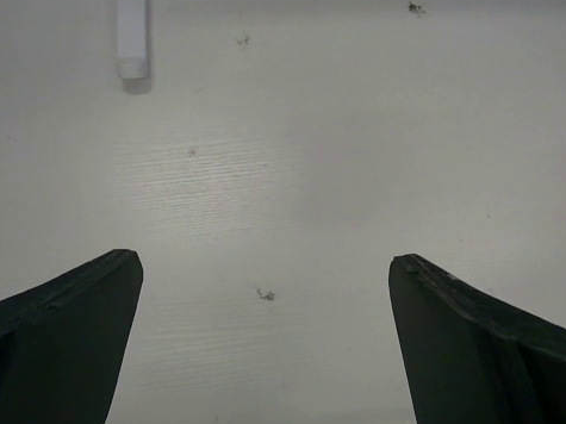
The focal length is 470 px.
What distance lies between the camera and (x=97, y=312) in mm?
116

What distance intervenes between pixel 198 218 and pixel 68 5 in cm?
28.1

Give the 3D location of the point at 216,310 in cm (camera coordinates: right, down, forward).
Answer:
(-6.2, 9.2, 43.6)

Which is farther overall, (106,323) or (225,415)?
(225,415)

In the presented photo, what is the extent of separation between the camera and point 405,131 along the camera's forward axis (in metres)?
0.482

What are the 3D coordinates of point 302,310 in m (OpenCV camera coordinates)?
(0.018, 0.092, 0.439)

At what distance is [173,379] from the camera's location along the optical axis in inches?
16.60

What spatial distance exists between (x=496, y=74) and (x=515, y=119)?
0.055 metres

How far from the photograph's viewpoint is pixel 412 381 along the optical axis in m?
0.127

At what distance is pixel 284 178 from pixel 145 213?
5.51 inches

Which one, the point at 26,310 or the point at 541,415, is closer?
the point at 541,415

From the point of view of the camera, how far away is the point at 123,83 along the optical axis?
1.583ft

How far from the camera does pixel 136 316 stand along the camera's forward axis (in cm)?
43.2

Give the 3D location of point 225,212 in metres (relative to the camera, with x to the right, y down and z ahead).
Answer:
(-0.056, 0.001, 0.457)

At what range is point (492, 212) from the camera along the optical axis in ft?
1.530

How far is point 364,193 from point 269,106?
0.132m

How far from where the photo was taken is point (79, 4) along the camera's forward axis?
501 mm

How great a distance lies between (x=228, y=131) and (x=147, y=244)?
13.9cm

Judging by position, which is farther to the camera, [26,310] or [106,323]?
[106,323]

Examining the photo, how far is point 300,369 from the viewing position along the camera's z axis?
16.83 inches

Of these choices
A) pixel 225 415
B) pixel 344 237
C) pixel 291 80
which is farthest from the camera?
pixel 291 80

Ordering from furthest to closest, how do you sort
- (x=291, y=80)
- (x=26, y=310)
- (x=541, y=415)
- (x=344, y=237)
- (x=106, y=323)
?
(x=291, y=80) > (x=344, y=237) > (x=106, y=323) > (x=26, y=310) > (x=541, y=415)

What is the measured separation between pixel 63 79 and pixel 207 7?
172 mm
